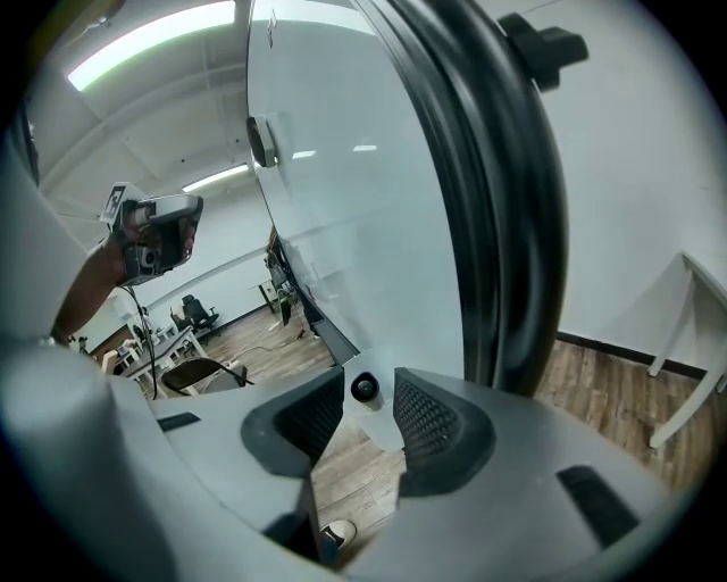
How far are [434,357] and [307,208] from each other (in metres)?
0.246

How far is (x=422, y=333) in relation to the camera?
0.126 meters

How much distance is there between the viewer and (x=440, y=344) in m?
0.112

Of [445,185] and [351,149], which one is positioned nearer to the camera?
[445,185]

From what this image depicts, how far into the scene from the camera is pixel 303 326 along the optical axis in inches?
100.17

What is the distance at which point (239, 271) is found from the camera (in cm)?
374.2

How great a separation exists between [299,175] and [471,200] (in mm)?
230

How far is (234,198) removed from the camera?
3377 millimetres

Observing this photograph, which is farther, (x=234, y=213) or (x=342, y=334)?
(x=234, y=213)

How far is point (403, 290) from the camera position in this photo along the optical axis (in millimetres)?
124

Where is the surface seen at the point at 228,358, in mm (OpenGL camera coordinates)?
(-2324, -1195, -2276)

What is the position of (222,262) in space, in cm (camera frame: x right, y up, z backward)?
(-367.6, 63.5, -352.6)

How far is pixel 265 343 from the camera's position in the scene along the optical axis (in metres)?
2.434

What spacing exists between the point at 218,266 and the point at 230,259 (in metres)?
0.355

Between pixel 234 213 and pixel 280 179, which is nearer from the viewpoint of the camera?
pixel 280 179

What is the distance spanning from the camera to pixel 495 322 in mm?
69

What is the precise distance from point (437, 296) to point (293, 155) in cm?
24.9

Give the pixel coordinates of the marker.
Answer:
[364,390]
